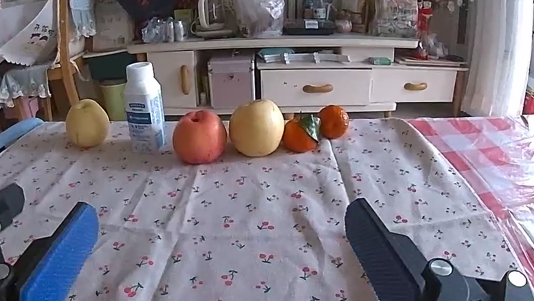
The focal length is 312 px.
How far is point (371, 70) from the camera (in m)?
1.379
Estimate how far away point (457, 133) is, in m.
0.441
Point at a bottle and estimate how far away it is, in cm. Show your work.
Pixel: (145, 107)
Edges: (138, 62), (149, 151)
Size in pixels = √((149 − 138)² + (151 − 62)²) = 90 px
True size ≈ 13.7 cm
Distance = focal length × true size / size in pixels = 312 × 13.7 / 90 = 47.5 cm
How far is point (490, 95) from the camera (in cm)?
120.2
